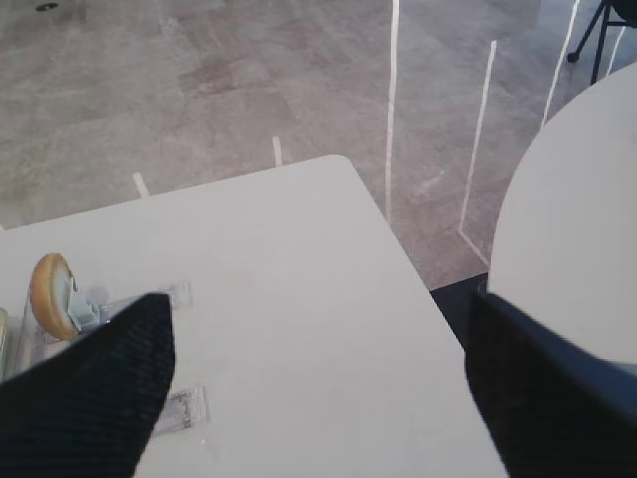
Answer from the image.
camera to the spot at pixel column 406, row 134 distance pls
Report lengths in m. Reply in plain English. The depth of the spot at pixel column 406, row 134 is 2.343m.
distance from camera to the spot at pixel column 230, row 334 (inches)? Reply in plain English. The distance from the camera to the spot at pixel column 230, row 334 is 21.7in.
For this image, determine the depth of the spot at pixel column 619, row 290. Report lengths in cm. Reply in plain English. The spot at pixel column 619, row 290 has a depth from the camera of 62.4cm.
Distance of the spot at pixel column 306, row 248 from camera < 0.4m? No.
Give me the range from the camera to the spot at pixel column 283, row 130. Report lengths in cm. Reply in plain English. The range from the camera to the spot at pixel column 283, row 130 is 241.9cm.
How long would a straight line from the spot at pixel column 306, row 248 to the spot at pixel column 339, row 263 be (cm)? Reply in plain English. From the spot at pixel column 306, row 248 to the spot at pixel column 339, row 263 it is 5.3cm.
